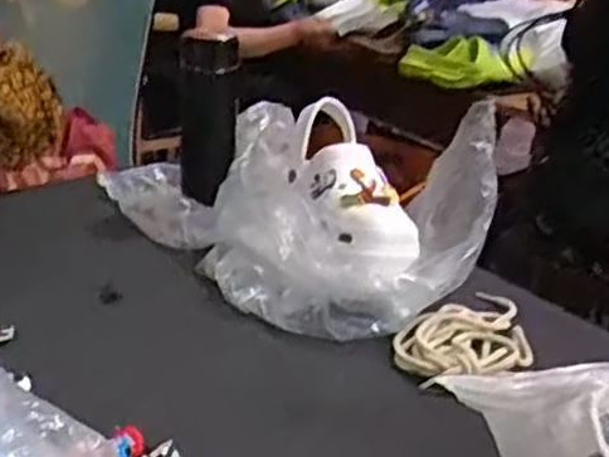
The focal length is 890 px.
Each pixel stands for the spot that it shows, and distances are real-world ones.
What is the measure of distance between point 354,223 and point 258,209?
0.112 meters

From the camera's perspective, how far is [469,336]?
0.779 meters

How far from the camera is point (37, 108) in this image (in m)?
0.985

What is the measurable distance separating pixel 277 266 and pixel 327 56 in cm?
126.6

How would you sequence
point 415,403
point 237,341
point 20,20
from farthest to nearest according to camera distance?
point 20,20, point 237,341, point 415,403

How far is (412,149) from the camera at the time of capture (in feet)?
8.284

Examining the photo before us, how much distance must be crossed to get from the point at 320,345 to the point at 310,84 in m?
1.362

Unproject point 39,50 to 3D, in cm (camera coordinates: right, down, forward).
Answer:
(-44.8, -29.9, 150.2)

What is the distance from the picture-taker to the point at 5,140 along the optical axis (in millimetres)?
975

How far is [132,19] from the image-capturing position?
1.612 m

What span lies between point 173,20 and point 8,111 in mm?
1406

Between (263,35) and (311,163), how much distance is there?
127.4 centimetres

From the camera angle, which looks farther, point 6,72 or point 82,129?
point 82,129

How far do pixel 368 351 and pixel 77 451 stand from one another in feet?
1.081

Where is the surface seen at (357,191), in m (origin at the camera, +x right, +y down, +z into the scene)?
(0.048, -0.033, 0.822)

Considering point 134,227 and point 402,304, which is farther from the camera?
point 134,227

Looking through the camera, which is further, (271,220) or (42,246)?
(42,246)

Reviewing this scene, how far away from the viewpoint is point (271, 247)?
0.824m

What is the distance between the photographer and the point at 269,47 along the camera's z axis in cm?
209.4

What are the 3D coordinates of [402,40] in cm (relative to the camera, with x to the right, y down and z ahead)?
(24.1, -46.7, 229.2)

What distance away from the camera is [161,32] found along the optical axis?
7.542 ft

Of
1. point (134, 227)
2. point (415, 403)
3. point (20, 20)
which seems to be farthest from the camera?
point (20, 20)

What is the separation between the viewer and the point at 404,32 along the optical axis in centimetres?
228.2
